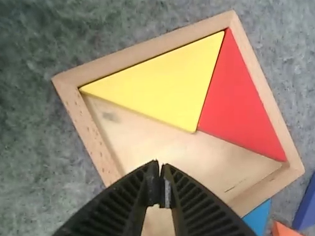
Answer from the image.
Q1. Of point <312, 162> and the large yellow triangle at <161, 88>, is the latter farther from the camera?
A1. No

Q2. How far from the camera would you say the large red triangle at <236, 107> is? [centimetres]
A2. Approximately 17.6 cm

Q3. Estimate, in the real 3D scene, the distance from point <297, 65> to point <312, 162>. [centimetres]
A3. Approximately 7.2 cm

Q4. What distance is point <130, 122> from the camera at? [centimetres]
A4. Approximately 16.6 cm

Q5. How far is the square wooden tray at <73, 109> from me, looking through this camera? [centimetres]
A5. Approximately 15.5 cm

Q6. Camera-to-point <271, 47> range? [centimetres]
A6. Approximately 19.9 cm

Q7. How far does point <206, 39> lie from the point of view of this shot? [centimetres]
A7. Approximately 17.6 cm

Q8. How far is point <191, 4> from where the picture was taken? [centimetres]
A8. Approximately 18.5 cm

